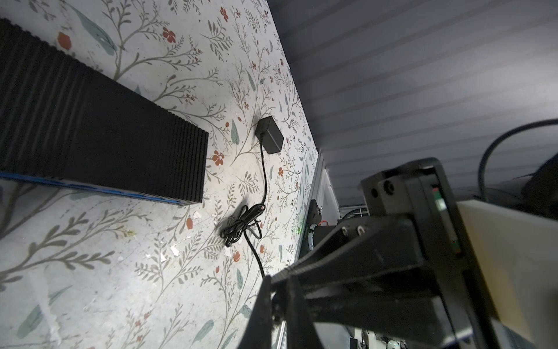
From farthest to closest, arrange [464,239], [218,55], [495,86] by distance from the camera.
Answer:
1. [495,86]
2. [218,55]
3. [464,239]

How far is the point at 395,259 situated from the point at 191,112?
0.216 m

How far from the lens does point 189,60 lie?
0.218 metres

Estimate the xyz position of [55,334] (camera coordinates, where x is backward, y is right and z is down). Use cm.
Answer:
(-10.9, -12.5, 8.3)

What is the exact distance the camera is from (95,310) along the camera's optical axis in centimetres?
12.4

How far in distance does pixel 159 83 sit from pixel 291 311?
0.205 meters

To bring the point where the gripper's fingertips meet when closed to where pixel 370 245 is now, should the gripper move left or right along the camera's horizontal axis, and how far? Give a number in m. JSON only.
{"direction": "right", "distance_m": 0.046}

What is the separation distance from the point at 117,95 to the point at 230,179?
0.467ft

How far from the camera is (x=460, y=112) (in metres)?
0.495

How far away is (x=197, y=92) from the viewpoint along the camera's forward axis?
22.3 centimetres

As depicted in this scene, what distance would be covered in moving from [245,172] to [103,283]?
18.1 cm

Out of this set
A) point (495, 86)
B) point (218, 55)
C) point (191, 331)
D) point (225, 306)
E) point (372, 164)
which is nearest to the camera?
point (191, 331)

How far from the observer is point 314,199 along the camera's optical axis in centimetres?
51.6

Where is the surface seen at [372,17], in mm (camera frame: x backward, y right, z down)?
(-436, 208, -326)

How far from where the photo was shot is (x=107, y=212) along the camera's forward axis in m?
0.137

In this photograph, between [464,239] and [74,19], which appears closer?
[464,239]

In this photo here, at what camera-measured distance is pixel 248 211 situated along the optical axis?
25.8 cm

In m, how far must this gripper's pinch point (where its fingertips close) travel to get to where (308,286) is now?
0.017

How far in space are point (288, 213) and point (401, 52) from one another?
43.6 cm

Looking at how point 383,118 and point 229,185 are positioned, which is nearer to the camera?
point 229,185

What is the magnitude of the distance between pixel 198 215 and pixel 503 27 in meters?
0.645

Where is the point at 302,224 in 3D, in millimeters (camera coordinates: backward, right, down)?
(-446, 54, 105)

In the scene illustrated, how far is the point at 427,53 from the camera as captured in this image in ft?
1.462

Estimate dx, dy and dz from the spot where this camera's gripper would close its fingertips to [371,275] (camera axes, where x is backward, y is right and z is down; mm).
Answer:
(-1, 46, -5)

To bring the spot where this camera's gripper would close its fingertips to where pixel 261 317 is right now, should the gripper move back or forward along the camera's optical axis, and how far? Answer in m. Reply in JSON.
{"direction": "back", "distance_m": 0.026}

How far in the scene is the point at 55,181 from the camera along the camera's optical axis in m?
0.105

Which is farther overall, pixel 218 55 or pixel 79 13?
pixel 218 55
